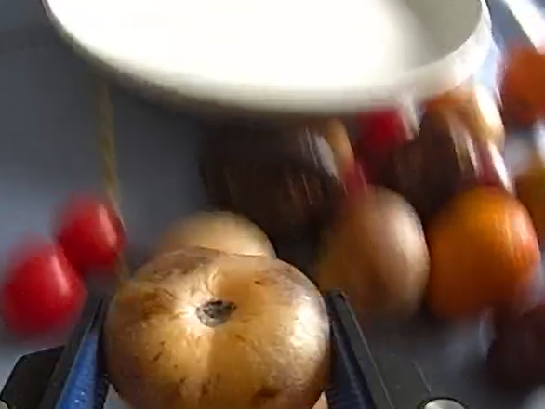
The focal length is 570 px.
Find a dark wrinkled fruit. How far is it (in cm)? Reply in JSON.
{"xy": [539, 347], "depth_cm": 15.9}
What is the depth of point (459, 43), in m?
0.279
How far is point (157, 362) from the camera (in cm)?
9.4
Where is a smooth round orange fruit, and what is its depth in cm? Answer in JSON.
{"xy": [483, 238], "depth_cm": 17.8}
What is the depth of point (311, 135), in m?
0.206
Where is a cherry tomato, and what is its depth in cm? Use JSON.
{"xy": [38, 292], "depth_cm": 18.4}
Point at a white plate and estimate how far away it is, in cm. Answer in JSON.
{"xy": [256, 3], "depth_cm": 33.3}
